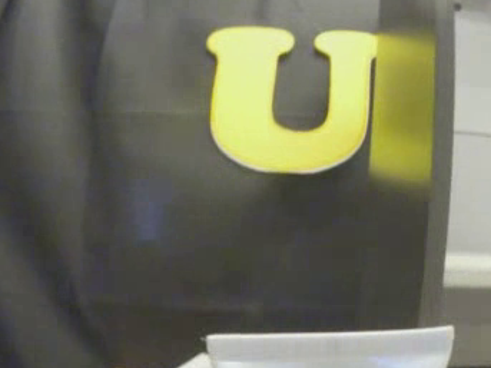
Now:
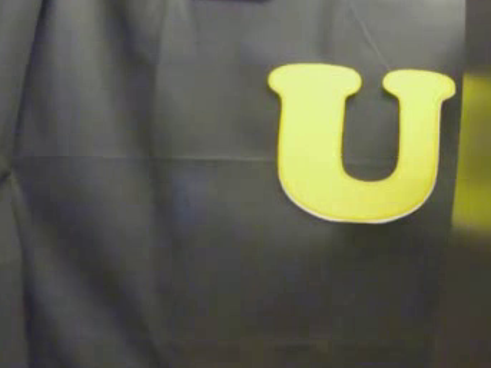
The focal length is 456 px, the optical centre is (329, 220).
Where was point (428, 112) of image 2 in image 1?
[358, 68]
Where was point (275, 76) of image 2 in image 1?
[214, 38]
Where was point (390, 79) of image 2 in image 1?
[321, 39]
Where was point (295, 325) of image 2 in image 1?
[221, 283]
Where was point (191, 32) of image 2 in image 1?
[141, 4]
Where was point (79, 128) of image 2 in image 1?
[32, 86]
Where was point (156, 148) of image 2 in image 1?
[98, 103]
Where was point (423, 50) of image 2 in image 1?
[352, 16]
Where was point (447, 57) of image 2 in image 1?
[377, 22]
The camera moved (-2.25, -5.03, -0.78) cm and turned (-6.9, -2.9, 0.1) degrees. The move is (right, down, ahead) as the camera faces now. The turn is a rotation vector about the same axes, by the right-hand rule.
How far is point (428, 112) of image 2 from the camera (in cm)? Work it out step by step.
In image 1: (358, 68)
Lens distortion: too large to triangulate
Estimated depth ≈ 20.3 cm
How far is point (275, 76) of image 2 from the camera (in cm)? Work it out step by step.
In image 1: (214, 38)
Lens distortion: too large to triangulate
Estimated depth ≈ 20.3 cm
